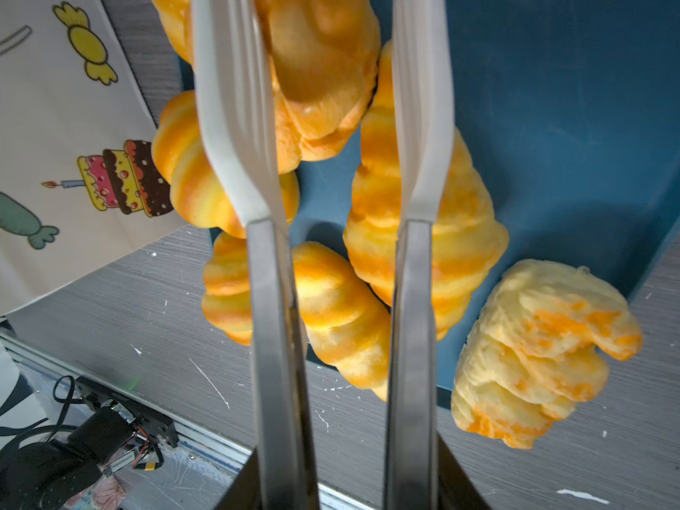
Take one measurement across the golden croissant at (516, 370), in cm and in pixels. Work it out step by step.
Real size ≈ 11.1 cm
Endpoints: (462, 429), (602, 280)
Apparent size = √((602 - 462)² + (429 - 280)²) = 204 px
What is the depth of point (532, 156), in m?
0.141
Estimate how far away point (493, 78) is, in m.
0.133
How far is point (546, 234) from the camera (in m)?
0.155
